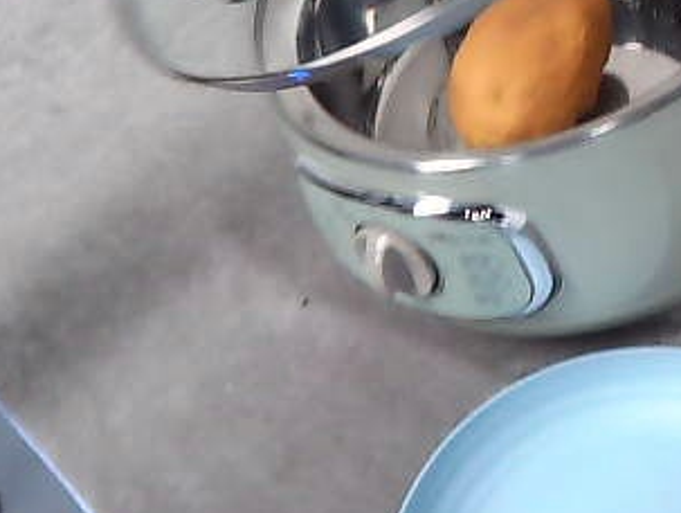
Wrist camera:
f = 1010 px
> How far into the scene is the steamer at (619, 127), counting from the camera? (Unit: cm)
34.7cm from the camera.
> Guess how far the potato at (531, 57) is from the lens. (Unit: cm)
The camera is 42.8cm from the potato at (531, 57).
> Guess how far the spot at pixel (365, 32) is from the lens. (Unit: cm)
Its depth is about 50.6cm.
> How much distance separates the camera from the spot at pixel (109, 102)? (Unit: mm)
Approximately 713mm.
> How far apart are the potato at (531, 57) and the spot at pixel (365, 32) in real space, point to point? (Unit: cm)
10.7cm
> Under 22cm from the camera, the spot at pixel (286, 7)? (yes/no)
no
